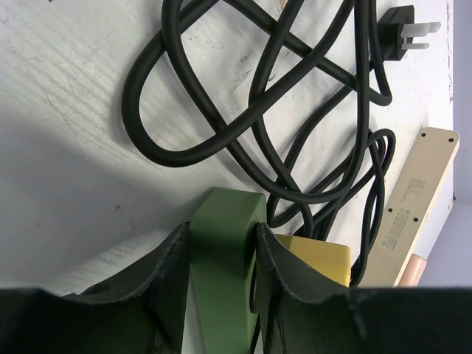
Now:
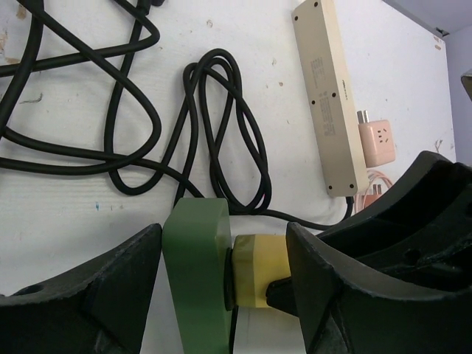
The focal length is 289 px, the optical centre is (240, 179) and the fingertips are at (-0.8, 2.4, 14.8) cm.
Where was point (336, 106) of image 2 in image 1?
[411, 229]
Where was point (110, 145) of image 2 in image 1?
[290, 168]
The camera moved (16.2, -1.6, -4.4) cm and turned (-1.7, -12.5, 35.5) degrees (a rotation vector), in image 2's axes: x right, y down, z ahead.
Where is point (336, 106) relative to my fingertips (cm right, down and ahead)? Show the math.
Match in image 1: (411, 229)
Lens distortion: small
Without the rotation = (411, 229) rotated by (1.7, 12.5, -35.5) degrees = (501, 80)
Shift in x = 501 - 336 = 165 px
Pixels from centre = 501 - 240 = 261 px
Depth = (focal length · move right - pixels from centre · move ahead) / shift = (289 · 16.2 - 261 · (-4.4)) / 165 = (4681.8 - (-1148.4)) / 165 = 5830.2 / 165 = 35.3 cm
Right of the camera = (x - centre x) · depth / focal length = (336 - 240) · 35.3 / 289 = 11.7 cm
Down from the camera = (y - centre y) · depth / focal length = (106 - 179) · 35.3 / 289 = -8.9 cm
From the fingertips = (right, down, depth) - fingertips = (11.7, -8.9, 35.3) - (-0.8, 2.4, 14.8) = (12.5, -11.3, 20.5) cm
Between the fingers? no
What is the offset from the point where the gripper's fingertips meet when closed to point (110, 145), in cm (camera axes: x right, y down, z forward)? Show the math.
Match in image 1: (290, 168)
Lens distortion: small
Without the rotation = (290, 168) rotated by (1.7, 12.5, -35.5) degrees = (335, 111)
Shift in x = 335 - 110 = 225 px
Pixels from centre = 335 - 240 = 95 px
Depth = (focal length · move right - pixels from centre · move ahead) / shift = (289 · 16.2 - 95 · (-4.4)) / 225 = (4681.8 - (-418)) / 225 = 5099.8 / 225 = 22.7 cm
Right of the camera = (x - centre x) · depth / focal length = (110 - 240) · 22.7 / 289 = -10.2 cm
Down from the camera = (y - centre y) · depth / focal length = (145 - 179) · 22.7 / 289 = -2.7 cm
From the fingertips = (right, down, depth) - fingertips = (-10.2, -2.7, 22.7) - (-0.8, 2.4, 14.8) = (-9.4, -5.1, 7.9) cm
Between the fingers? no
